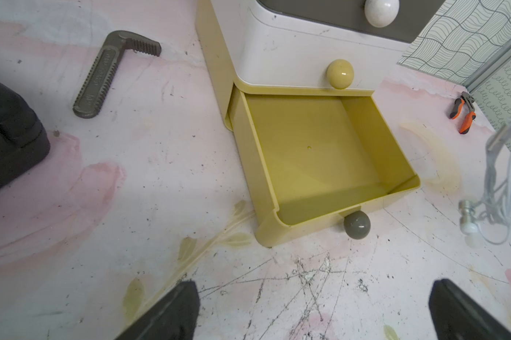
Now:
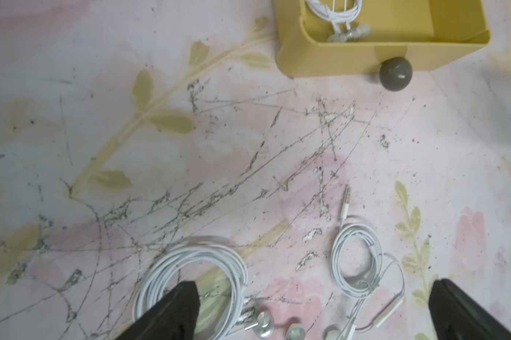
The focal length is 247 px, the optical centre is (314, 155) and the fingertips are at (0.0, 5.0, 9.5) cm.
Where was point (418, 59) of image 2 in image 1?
[372, 207]
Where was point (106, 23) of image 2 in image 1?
[104, 243]
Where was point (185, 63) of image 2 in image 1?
[175, 260]
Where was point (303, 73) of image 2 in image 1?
[280, 241]
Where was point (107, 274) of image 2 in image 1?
out of view
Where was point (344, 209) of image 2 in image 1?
out of view
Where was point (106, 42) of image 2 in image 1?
[103, 260]
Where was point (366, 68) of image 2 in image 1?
[332, 221]
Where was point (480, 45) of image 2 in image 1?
[413, 188]
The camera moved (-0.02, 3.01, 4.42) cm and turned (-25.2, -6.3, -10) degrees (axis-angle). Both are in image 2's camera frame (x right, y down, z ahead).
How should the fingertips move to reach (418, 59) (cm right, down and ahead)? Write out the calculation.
Same point in image 1: (372, 207)
Lens distortion: small, but non-square pixels can throw off triangulation
Depth by eye: about 23.9 cm
Right of the camera: about 10.1 cm
Down from the camera: about -8.7 cm
Offset = (right, down, depth) - fingertips = (10.1, -8.7, 23.9) - (0.0, 5.0, 9.5) = (10.1, -13.7, 14.4) cm
Is that point where the fingertips would close? no
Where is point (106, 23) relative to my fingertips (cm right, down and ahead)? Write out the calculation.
Same point in image 1: (104, 243)
Lens distortion: small, but non-square pixels can throw off triangulation
Depth by eye: about 16.5 cm
Right of the camera: about -14.0 cm
Down from the camera: about -8.3 cm
Offset = (right, down, depth) - fingertips = (-14.0, -8.3, 16.5) - (0.0, 5.0, 9.5) = (-14.0, -13.3, 7.0) cm
Is that point where the fingertips would close? no
